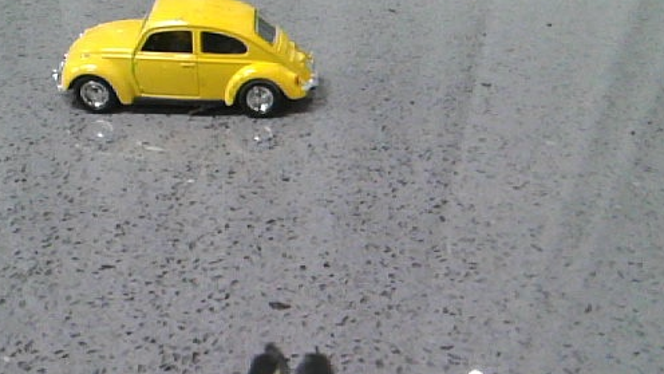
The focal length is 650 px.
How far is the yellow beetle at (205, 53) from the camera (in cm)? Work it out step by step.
Real size ≈ 10.4 cm
Opposite edges: (69, 50), (311, 57)
Size in pixels = √((311 − 69)² + (57 − 50)²) = 242 px
Depth = focal length × real size ÷ size in pixels = 650 × 10.4 ÷ 242 = 27.9 cm
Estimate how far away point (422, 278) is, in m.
0.202
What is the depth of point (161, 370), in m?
0.171
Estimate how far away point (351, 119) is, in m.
0.282
